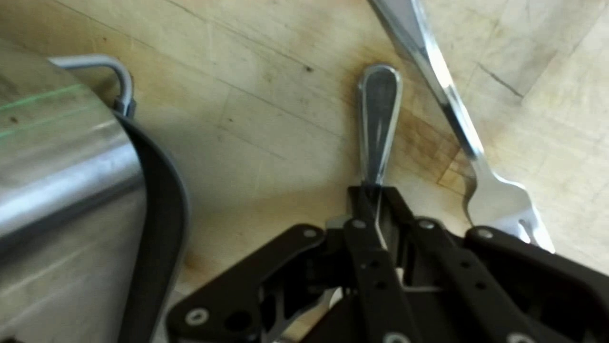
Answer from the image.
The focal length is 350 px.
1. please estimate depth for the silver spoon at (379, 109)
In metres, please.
Maybe 0.155 m.
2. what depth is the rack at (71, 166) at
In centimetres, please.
Maybe 10.2 cm.
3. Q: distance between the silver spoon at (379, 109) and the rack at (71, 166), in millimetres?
My estimate is 117 mm.
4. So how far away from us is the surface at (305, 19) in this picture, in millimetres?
Roughly 151 mm.
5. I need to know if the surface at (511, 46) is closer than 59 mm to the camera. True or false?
false
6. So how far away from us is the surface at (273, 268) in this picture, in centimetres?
Estimated at 10.1 cm.
